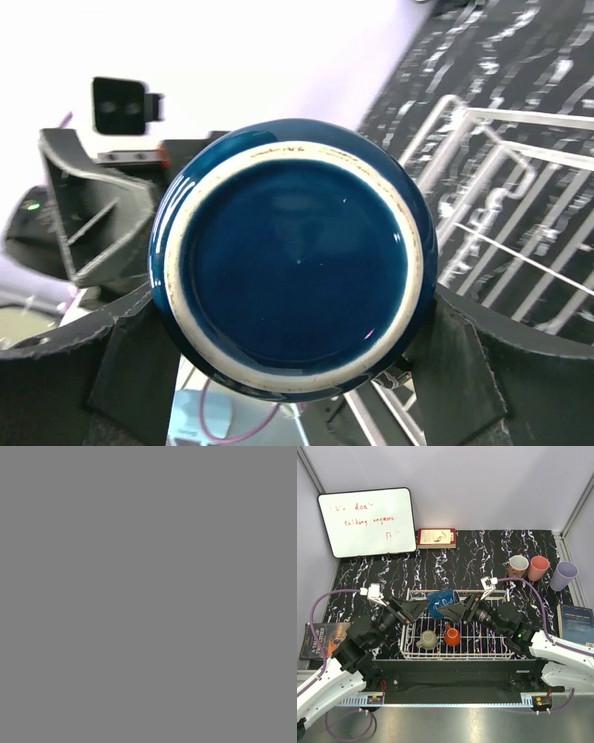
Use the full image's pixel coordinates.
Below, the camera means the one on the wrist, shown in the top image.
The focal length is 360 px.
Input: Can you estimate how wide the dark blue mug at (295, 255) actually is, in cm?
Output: 7.8 cm
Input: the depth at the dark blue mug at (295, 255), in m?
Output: 0.099 m
